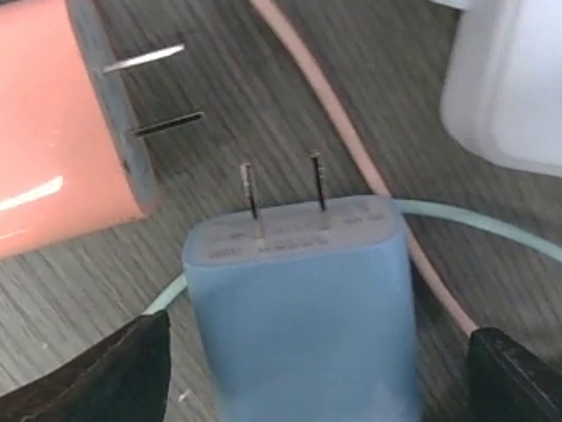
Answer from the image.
What's the as-the-crow-flies distance from the point at 410,246 to the blue plug at 303,327? Tell me briefly.
Somewhere around 0.037 m.
Are the camera and the blue plug at 303,327 more than 0.2 m apart? (Y/N)
N.
which one is more distant the point at 539,395 or the point at 70,21
Answer in a sentence.
The point at 70,21, it's more distant.
depth of the point at 110,170
Answer in a sentence.
It's 0.129 m away.
What's the distance from my viewpoint to the point at 236,21? Tell me briefly.
Somewhere near 0.149 m.
Camera distance of the point at 300,204? Tell me briefly.
About 0.153 m from the camera.
Is the point at 127,168 or the point at 410,246 the nearer one? Tell me briefly.
The point at 127,168, it seems.
